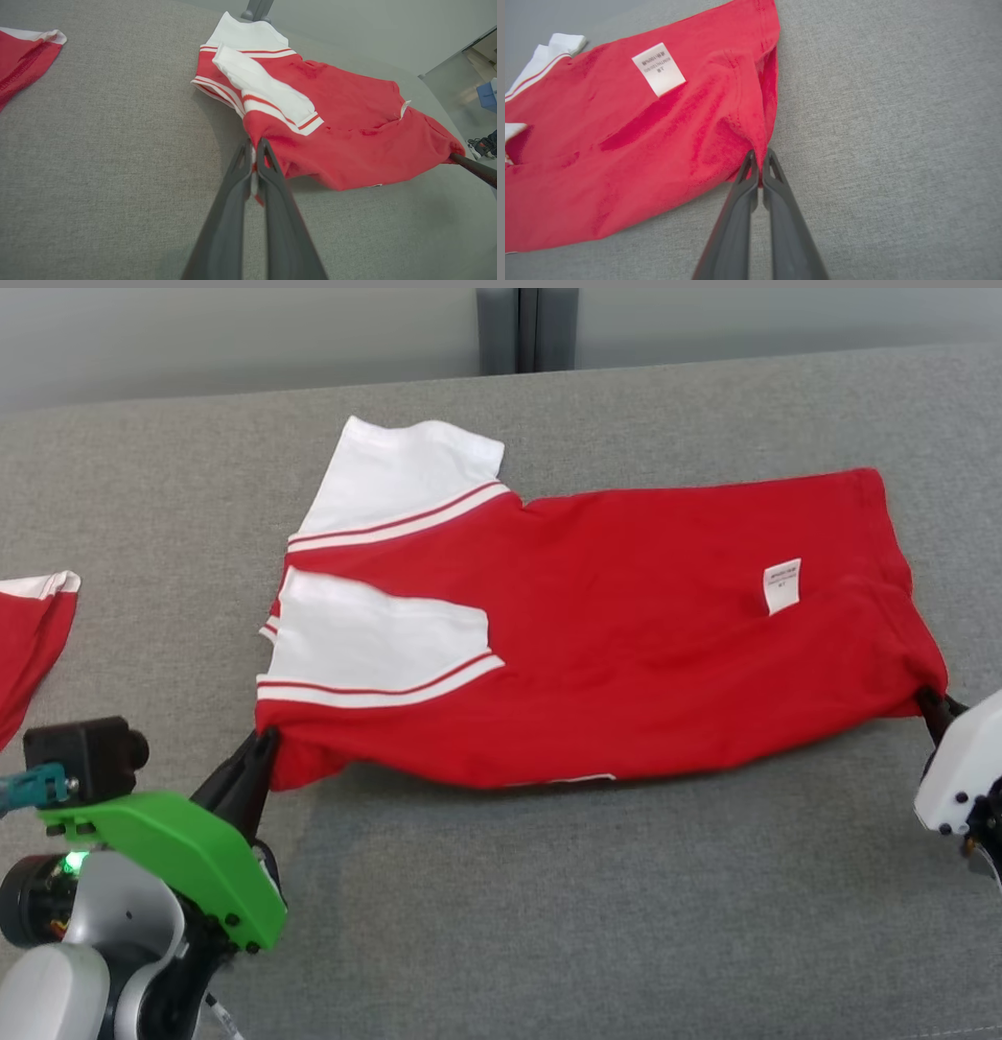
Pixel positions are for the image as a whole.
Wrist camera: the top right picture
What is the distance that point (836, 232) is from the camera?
125 millimetres

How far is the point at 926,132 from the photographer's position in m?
0.133

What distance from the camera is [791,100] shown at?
0.521ft

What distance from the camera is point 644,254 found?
143 mm

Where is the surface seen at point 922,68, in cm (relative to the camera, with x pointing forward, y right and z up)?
(14.9, 13.5, 5.7)

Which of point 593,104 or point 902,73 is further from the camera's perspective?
point 593,104

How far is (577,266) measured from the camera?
0.151m

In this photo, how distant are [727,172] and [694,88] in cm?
7.6

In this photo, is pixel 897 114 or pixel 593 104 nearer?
pixel 897 114

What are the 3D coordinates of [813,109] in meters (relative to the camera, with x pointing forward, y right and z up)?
(0.153, 0.048, 0.024)

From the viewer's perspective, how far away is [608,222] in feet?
0.496

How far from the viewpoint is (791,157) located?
0.143 meters

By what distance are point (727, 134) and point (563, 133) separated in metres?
0.192

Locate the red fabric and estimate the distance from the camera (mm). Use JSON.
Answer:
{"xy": [660, 148], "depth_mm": 163}

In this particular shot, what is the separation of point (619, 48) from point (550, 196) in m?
0.173

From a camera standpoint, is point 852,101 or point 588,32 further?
point 588,32

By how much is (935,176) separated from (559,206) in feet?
0.985

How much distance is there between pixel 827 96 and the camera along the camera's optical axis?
0.154m
